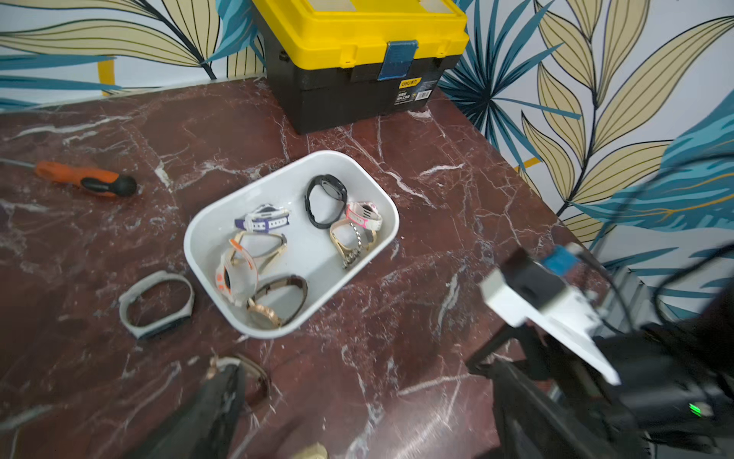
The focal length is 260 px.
quick check: the brown watch @ (x=260, y=372) left or right of the tool tip
a. left
b. right
a.
Tool tip moves 10 inches along its heading. Still short of the brown watch @ (x=260, y=372) afterwards?
a. No
b. Yes
a.
